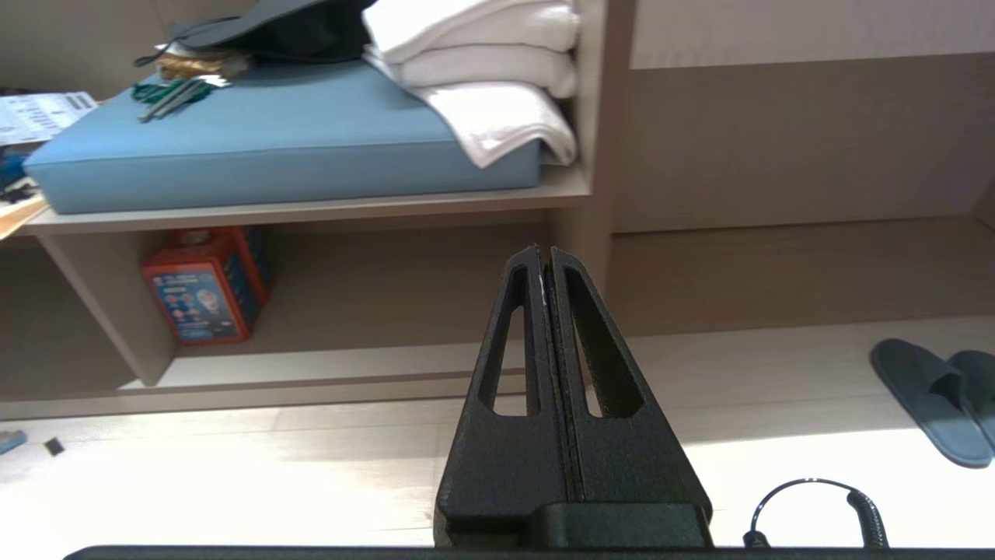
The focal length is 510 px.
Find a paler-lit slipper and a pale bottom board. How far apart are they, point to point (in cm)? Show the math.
Paler-lit slipper: pixel (927, 383), depth ≈ 90.4 cm
Pale bottom board: pixel (295, 475), depth ≈ 85.6 cm
Gap in the image plane ≈ 112.8 cm
Depth gap = 90.4 - 85.6 = 4.8 cm
Total distance = sqrt(gap in the image plane^2 + depth gap^2) = sqrt(112.8^2 + 4.8^2) = 112.9 cm
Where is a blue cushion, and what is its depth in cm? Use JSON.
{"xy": [312, 133], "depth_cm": 69.8}
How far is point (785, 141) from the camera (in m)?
1.23
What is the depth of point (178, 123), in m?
0.73
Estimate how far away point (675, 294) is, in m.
1.17
